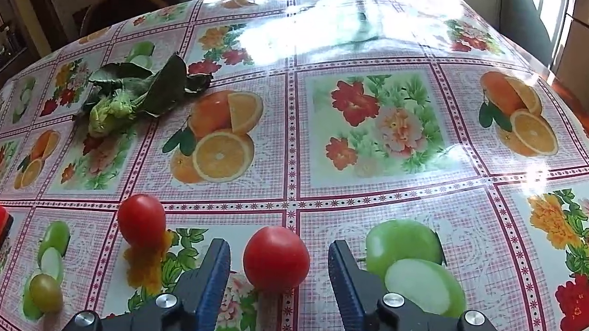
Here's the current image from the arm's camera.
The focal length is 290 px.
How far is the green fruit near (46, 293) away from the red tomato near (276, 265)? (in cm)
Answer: approx. 15.2 cm
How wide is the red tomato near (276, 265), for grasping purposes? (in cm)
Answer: approx. 3.1 cm
